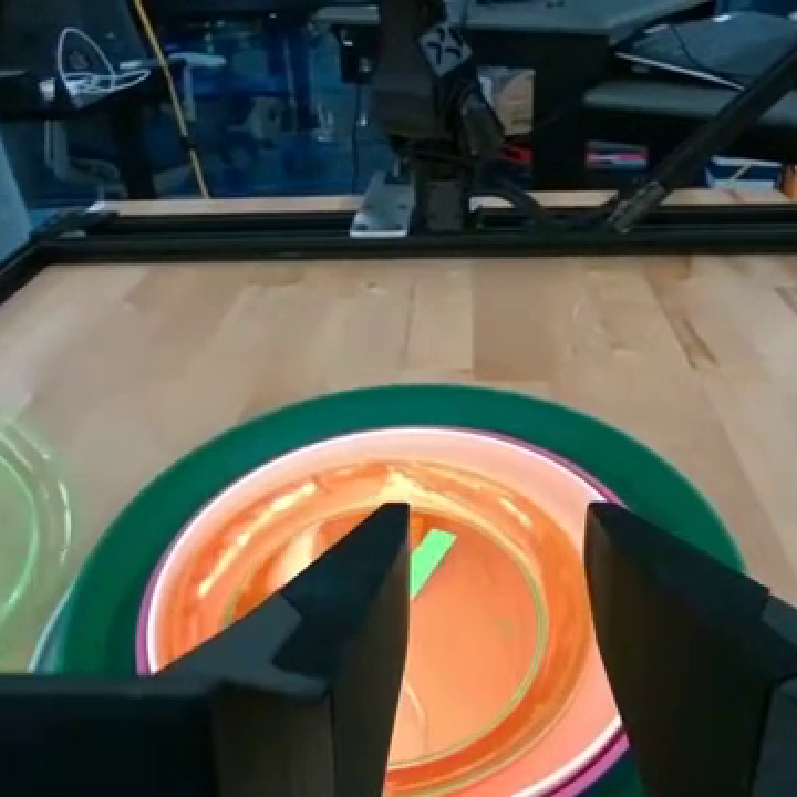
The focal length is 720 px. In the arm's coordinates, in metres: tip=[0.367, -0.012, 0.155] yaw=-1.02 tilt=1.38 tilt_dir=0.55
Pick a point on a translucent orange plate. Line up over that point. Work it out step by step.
Translucent orange plate: pixel (468, 578)
Where the gripper would land: below the picture
Offset right in the picture ≈ 0.003 m
Offset up in the picture ≈ 0.120 m
Picture right, in the arm's axes = (cos(yaw), sin(yaw)) = (cos(-1.02), sin(-1.02)) = (0.523, -0.852)
Picture up, in the arm's axes = (-sin(yaw), cos(yaw)) = (0.852, 0.523)
Move = offset right × picture right + offset up × picture up = 0.003 × (0.523, -0.852) + 0.120 × (0.852, 0.523) = (0.104, 0.060) m
Goal = tip + move = (0.367, -0.012) + (0.104, 0.060) = (0.471, 0.048) m
Distance to move = √(0.104² + 0.060²) = 0.120 m
Lined up to begin with (within 0.02 m)? 0.120 ≥ 0.02, so no
